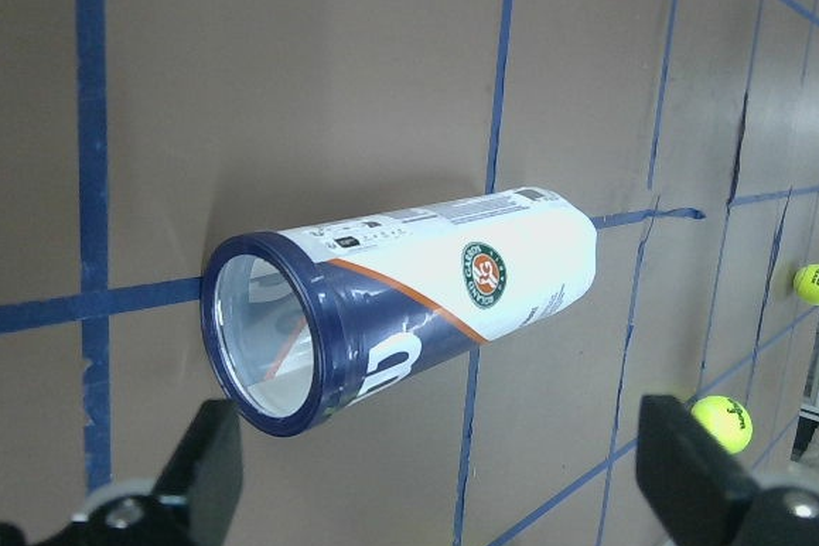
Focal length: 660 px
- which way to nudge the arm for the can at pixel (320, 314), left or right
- left
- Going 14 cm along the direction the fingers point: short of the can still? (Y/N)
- N
